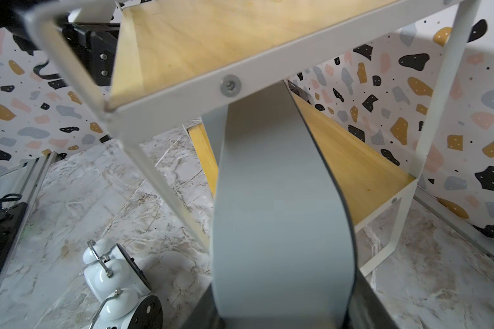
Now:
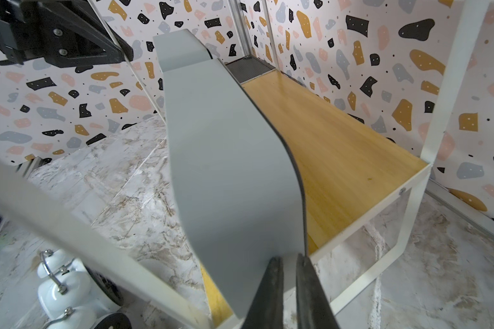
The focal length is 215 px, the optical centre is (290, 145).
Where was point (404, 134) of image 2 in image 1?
[400, 147]
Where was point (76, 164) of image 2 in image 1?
[93, 161]
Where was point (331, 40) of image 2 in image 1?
[337, 59]
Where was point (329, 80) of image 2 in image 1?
[333, 93]
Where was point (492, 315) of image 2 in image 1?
[466, 305]
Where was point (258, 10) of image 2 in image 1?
hidden
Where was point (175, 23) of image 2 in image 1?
hidden
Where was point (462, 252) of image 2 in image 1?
[445, 253]
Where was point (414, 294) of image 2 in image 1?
[403, 286]
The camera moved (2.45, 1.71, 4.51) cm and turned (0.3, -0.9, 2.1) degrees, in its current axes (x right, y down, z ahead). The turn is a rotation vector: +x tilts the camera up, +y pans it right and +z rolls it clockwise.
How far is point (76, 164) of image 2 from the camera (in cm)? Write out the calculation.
In image 1: (93, 161)
Lens distortion: small
Without the rotation = (93, 161) rotated by (-0.3, 0.9, -2.1) degrees = (100, 169)
Shift in x = 100 - 76 = 24 px
Pixels from centre = 100 - 290 = -190 px
Depth = (focal length * move right - pixels from centre * move ahead) / shift = (215 * 2.45 - (-190) * 4.51) / 24 = (526.75 - (-856.9)) / 24 = 1383.65 / 24 = 57.7 cm
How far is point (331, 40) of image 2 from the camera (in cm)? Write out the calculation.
In image 1: (337, 59)
Lens distortion: small, but non-square pixels can throw off triangulation
Estimated depth ≈ 44.8 cm
